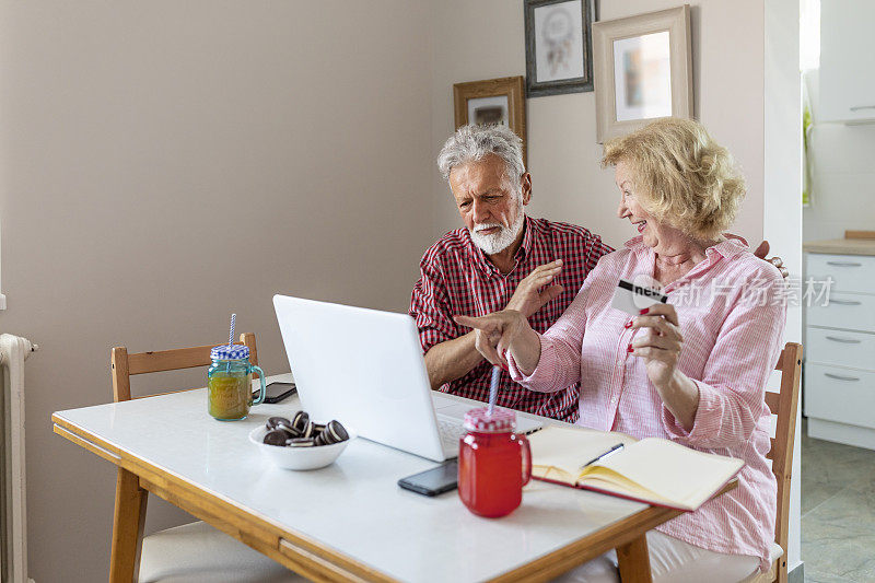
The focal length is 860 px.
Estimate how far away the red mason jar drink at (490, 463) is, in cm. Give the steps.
Opposite edges: (496, 406), (493, 519)
Real size parallel to the image plane ≈ 14.6 cm
Apparent size = √((496 - 493)² + (519 - 406)²) = 113 px
Depth = focal length × real size / apparent size = 860 × 14.6 / 113 = 111.1 cm
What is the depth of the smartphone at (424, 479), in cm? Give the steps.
Opposite edges: (399, 486), (457, 463)
Real size parallel to the image plane ≈ 9.1 cm
Apparent size = √((457 - 399)² + (486 - 463)²) = 62 px
Depth = focal length × real size / apparent size = 860 × 9.1 / 62 = 126.2 cm
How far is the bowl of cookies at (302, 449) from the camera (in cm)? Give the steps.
Opposite edges: (249, 436), (348, 443)
Real size parallel to the image plane ≈ 15.4 cm
Apparent size = √((348 - 249)² + (443 - 436)²) = 99 px
Depth = focal length × real size / apparent size = 860 × 15.4 / 99 = 133.8 cm
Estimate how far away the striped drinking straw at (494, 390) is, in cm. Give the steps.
Opposite edges: (497, 365), (490, 414)
Real size parallel to the image plane ≈ 7.0 cm
Apparent size = √((497 - 490)² + (414 - 365)²) = 49 px
Depth = focal length × real size / apparent size = 860 × 7.0 / 49 = 122.9 cm
